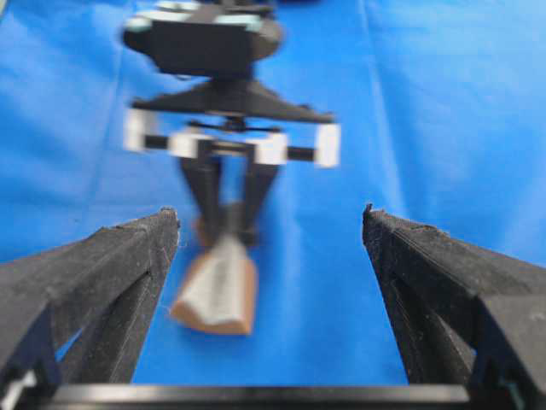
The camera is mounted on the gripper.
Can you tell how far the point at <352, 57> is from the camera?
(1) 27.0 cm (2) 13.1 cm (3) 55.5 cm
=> 3
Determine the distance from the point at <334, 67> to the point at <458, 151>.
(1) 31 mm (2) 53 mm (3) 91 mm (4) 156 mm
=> 4
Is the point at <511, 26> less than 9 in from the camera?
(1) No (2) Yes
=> 1
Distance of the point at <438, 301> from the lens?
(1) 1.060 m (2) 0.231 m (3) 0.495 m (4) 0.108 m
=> 4
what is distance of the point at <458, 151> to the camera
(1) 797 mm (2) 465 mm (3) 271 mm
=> 2
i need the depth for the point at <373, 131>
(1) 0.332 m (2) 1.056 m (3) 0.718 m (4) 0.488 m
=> 4
